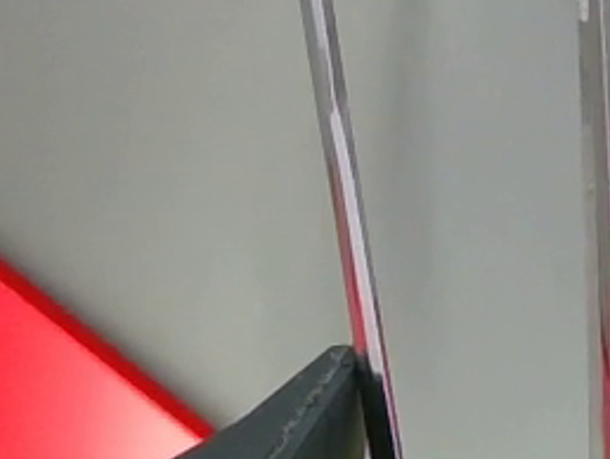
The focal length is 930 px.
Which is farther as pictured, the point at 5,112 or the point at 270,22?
the point at 5,112

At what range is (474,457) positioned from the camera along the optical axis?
0.265 m

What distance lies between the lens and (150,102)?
285 millimetres

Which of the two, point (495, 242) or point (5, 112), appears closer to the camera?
point (495, 242)

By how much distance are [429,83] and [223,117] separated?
0.061 metres

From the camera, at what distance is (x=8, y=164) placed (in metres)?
0.297

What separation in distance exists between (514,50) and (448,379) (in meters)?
0.096

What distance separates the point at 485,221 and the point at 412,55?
0.052 m

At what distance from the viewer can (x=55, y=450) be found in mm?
296

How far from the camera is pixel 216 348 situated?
0.284 m

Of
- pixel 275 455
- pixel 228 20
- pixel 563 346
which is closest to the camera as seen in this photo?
pixel 275 455

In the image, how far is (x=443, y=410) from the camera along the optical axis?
267 mm

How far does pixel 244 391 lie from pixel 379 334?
4.6 cm

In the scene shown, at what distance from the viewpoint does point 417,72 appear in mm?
264

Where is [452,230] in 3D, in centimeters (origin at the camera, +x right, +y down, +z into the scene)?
(4.3, 0.0, 26.4)

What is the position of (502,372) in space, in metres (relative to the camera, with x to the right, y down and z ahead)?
(0.057, 0.041, 0.262)

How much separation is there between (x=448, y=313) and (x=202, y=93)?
0.315 ft

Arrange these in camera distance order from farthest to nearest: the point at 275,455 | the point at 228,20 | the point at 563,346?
the point at 228,20 > the point at 563,346 > the point at 275,455

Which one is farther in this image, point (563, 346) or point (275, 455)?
point (563, 346)

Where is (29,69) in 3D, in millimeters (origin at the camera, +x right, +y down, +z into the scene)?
(-79, -47, 294)

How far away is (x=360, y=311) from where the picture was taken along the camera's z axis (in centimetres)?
26.9

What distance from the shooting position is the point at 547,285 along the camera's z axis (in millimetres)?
257

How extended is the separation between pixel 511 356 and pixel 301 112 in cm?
9.3
